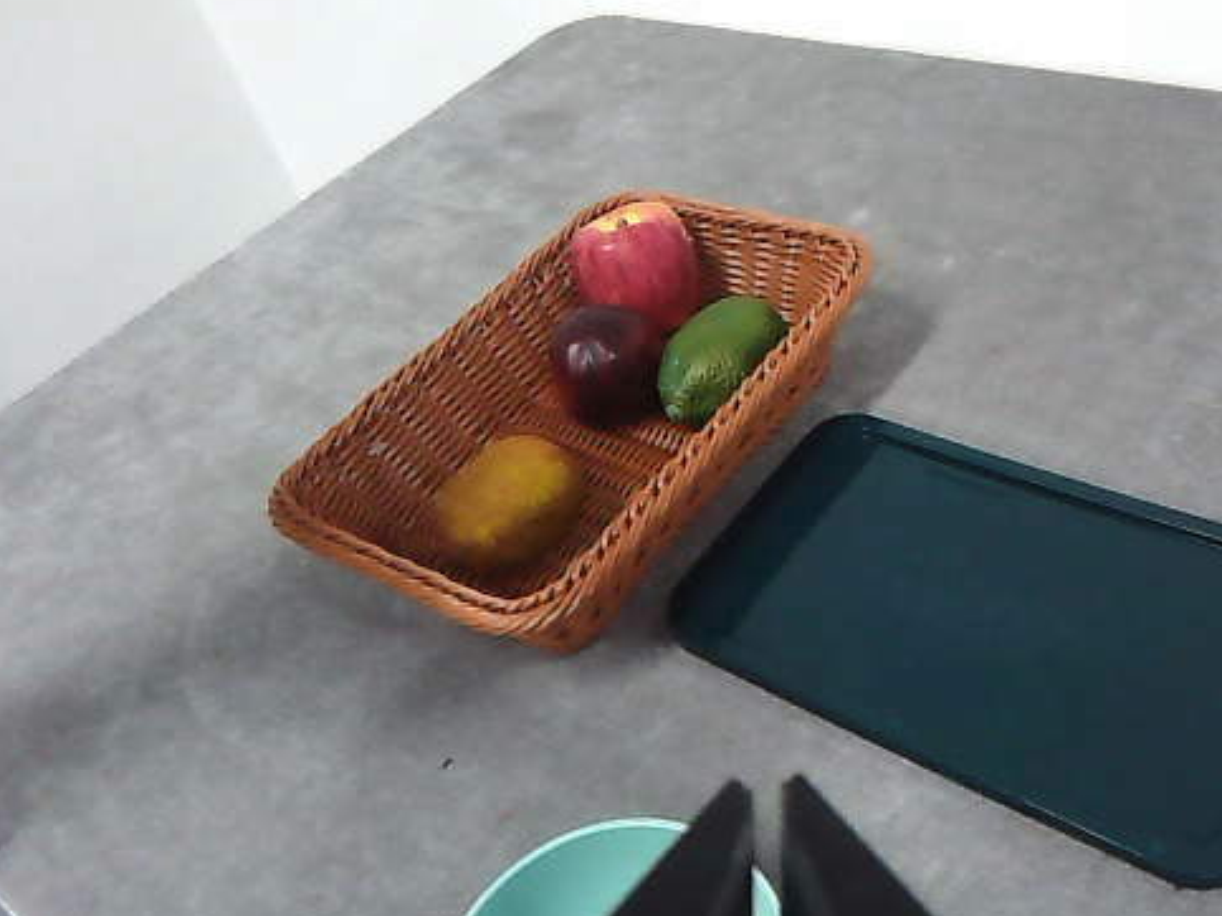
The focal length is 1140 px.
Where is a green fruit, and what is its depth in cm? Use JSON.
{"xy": [719, 350], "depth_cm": 56.3}
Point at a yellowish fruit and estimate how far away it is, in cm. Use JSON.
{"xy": [507, 499], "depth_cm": 52.6}
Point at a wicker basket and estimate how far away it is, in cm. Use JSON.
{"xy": [767, 393], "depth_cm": 53.2}
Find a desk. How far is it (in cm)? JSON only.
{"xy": [185, 674], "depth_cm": 56.2}
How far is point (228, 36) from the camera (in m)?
1.333
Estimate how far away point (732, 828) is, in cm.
10.8
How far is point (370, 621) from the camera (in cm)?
56.4
